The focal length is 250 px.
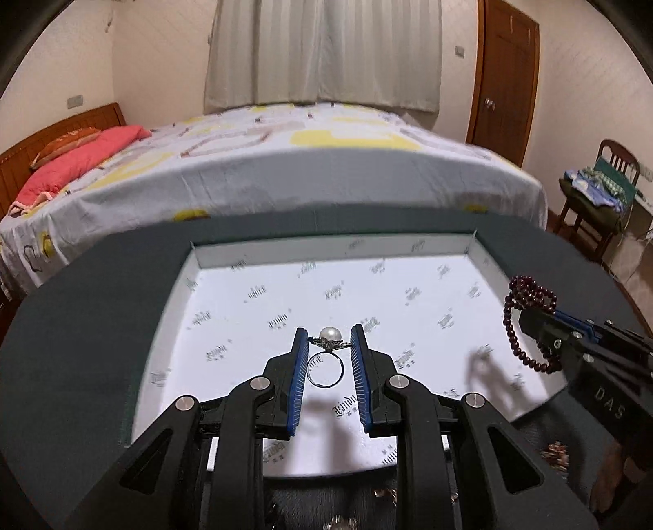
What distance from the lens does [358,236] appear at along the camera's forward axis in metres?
0.258

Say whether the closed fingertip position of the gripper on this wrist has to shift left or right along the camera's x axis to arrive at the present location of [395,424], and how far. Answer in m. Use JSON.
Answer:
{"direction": "right", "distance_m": 0.020}

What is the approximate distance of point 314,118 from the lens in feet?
2.572

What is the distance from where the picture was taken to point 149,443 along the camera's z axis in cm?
4.4

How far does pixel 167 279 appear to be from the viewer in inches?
10.16

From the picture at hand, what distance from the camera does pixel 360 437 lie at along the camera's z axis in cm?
13.7

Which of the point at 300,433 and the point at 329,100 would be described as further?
the point at 329,100

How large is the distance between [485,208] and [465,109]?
5.843ft

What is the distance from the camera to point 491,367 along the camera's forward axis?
0.558 feet

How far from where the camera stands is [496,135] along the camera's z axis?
1631mm

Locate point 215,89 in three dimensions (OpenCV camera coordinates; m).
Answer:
(-0.791, -1.265, 1.242)

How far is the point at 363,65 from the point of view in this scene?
1233 millimetres

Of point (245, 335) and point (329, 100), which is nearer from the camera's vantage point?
point (245, 335)

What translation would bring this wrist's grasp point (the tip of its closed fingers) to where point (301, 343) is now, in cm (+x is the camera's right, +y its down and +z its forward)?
(-1.2, -0.4, -2.2)

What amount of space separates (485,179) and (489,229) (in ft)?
0.445

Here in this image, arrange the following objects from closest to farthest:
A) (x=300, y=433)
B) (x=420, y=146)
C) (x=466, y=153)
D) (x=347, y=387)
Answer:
1. (x=300, y=433)
2. (x=347, y=387)
3. (x=420, y=146)
4. (x=466, y=153)

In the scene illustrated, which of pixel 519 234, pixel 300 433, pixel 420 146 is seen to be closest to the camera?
pixel 300 433

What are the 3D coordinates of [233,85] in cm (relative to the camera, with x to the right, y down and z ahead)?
(-65.4, -127.5, 124.6)

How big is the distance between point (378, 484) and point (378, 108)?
75.30 inches

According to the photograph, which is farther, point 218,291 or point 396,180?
point 396,180

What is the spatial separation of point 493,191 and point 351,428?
534mm

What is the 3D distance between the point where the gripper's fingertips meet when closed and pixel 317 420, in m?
0.066

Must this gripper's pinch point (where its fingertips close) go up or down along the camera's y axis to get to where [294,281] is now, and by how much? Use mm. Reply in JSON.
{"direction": "up", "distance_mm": 26}

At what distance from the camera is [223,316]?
0.688ft

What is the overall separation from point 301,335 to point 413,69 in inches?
77.10

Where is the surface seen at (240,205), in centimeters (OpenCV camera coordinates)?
(-15.7, -11.9, 40.9)

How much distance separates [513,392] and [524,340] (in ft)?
0.201
